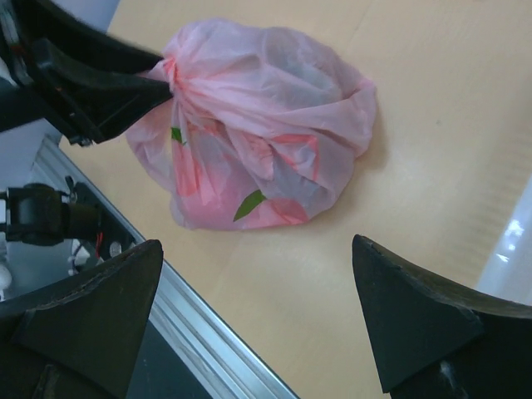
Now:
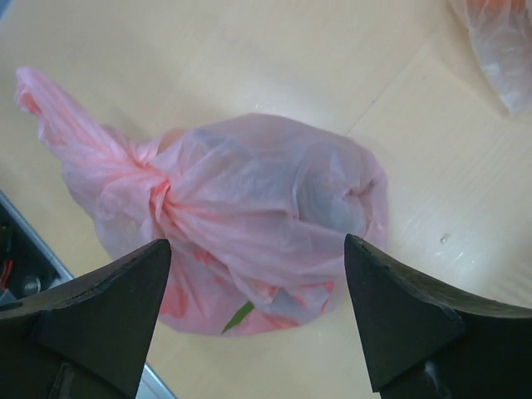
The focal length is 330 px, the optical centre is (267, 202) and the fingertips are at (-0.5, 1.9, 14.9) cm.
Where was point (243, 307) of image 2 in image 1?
[252, 194]
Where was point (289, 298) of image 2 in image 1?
[280, 161]
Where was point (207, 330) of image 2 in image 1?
[219, 209]
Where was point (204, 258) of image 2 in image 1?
[213, 132]
